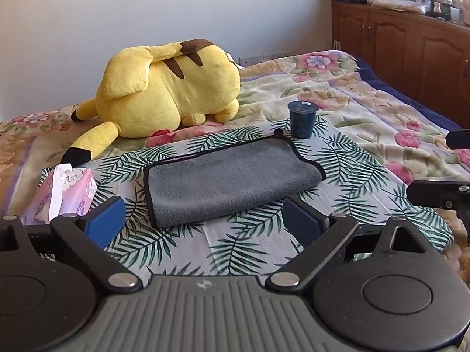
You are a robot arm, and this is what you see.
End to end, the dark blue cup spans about 3.2 inches.
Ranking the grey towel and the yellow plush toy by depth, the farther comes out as the yellow plush toy.
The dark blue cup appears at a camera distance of 21.0 inches.
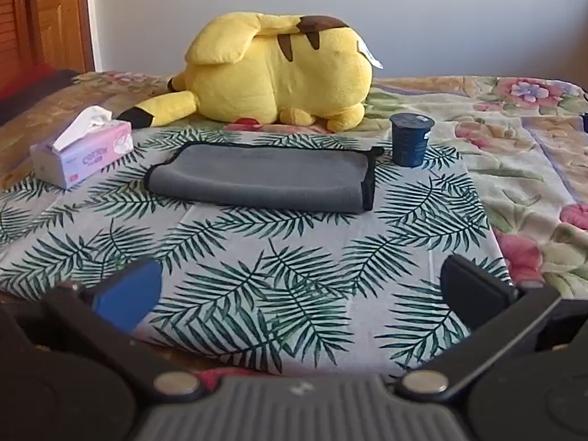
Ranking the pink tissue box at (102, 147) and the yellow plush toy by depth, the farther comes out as the yellow plush toy.
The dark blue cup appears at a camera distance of 22.8 inches.
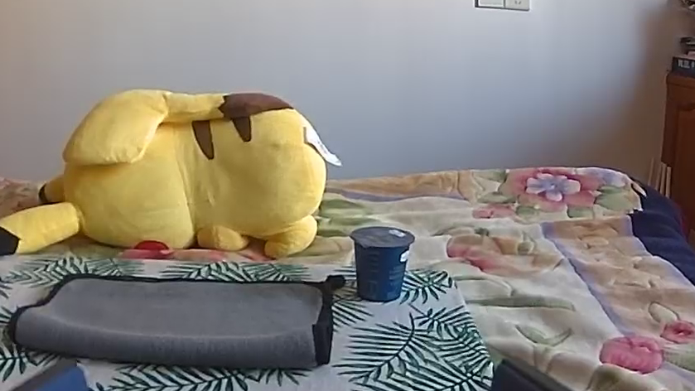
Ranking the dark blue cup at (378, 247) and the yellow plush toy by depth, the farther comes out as the yellow plush toy.
